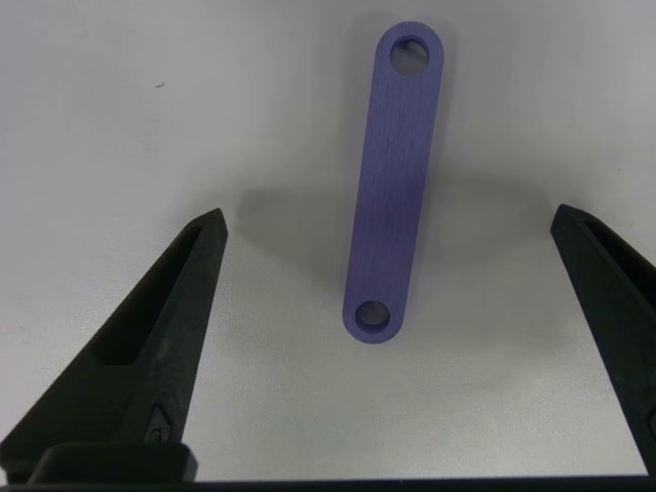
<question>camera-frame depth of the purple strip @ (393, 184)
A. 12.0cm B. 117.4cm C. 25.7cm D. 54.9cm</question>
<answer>A</answer>
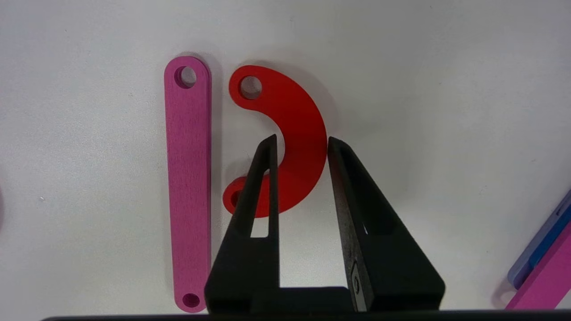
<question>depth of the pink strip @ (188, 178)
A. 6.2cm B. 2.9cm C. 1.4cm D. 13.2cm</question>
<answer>D</answer>
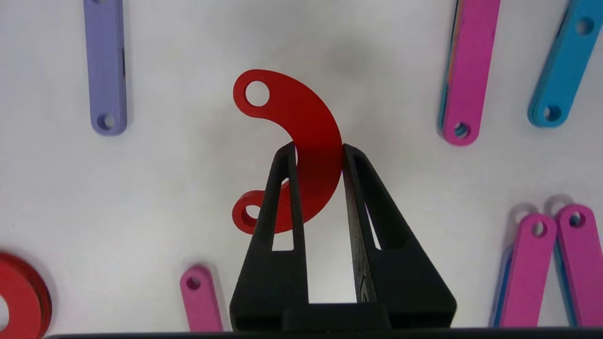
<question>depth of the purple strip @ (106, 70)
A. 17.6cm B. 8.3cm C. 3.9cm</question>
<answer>A</answer>
